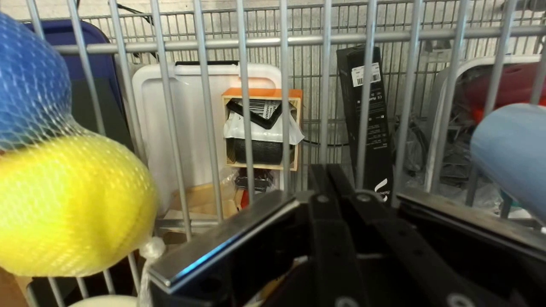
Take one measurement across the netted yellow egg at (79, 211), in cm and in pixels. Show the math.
Real size ~ 6.3 cm
Edges: (79, 132), (79, 276)
Size in pixels = 276 - 132 = 144 px
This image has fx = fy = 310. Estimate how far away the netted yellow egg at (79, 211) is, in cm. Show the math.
Depth = focal length * real size / size in pixels = 310 * 6.3 / 144 = 13.6 cm
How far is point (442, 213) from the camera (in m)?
0.12
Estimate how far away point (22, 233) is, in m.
0.13
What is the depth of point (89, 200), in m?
0.13
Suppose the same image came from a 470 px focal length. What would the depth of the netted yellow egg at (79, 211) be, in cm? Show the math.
Depth = focal length * real size / size in pixels = 470 * 6.3 / 144 = 20.6 cm
